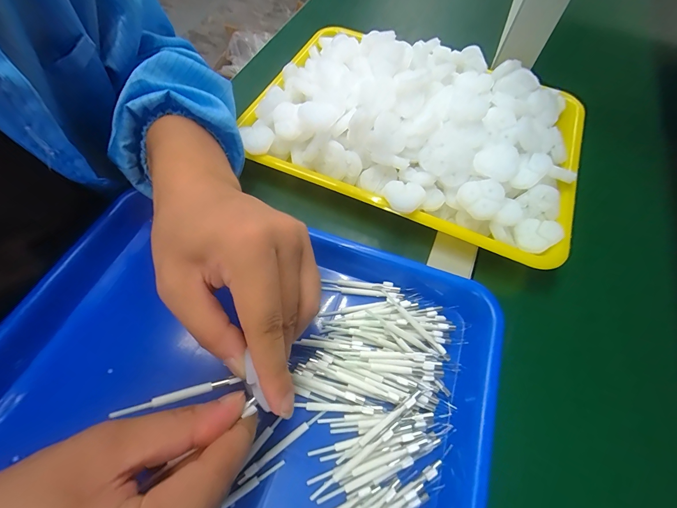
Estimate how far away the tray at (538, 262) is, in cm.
33.2
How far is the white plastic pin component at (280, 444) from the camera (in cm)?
21.1
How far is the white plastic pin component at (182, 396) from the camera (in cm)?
17.4
